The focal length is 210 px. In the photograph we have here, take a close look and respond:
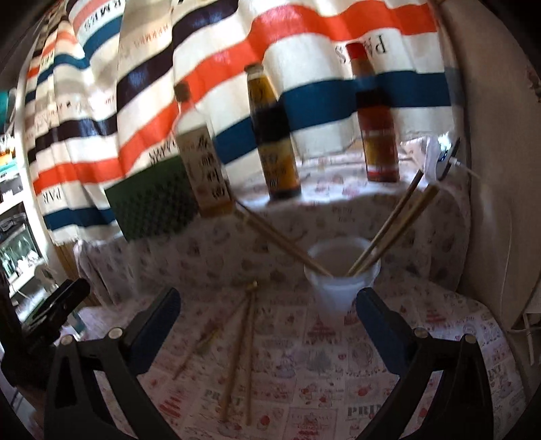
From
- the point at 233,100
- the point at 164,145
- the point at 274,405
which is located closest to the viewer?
the point at 274,405

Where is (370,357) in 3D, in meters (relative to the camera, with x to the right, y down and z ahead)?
(0.125, 0.159, 0.197)

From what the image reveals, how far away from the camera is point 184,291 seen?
16.53 inches

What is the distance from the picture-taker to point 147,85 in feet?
0.973

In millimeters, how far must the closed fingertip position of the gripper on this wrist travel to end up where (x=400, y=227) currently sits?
135

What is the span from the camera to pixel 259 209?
0.337 metres

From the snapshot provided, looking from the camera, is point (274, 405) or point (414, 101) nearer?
point (274, 405)

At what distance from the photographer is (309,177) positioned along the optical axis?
393mm

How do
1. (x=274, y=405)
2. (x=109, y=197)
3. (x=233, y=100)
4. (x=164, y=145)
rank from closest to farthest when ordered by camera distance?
(x=274, y=405), (x=233, y=100), (x=109, y=197), (x=164, y=145)

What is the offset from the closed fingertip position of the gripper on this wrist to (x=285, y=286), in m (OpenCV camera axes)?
(0.029, 0.069, 0.241)

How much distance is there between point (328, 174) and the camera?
386 millimetres

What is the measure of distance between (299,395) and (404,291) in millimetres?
227

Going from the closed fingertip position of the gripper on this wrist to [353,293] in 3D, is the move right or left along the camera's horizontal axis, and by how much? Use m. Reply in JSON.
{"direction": "right", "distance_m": 0.094}

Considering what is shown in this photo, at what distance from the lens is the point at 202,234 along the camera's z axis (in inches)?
14.19

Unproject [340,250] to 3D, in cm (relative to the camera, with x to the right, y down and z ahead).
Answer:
(10.2, 3.2, 28.1)

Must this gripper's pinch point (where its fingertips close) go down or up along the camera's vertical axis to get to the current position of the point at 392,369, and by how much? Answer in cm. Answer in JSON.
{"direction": "down", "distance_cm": 2.1}

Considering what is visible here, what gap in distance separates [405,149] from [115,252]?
0.735m

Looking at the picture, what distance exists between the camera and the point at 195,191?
341 mm

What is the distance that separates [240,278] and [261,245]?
8.8 centimetres

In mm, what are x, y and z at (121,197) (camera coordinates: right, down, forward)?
(-290, -61, 331)

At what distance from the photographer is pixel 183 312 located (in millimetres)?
355

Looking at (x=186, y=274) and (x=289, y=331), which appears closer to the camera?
(x=289, y=331)

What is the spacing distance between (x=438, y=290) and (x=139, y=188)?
0.550 metres

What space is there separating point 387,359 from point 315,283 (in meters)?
0.166

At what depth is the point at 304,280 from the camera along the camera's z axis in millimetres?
371

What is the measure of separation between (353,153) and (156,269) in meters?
0.504

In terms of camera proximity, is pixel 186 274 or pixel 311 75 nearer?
pixel 311 75
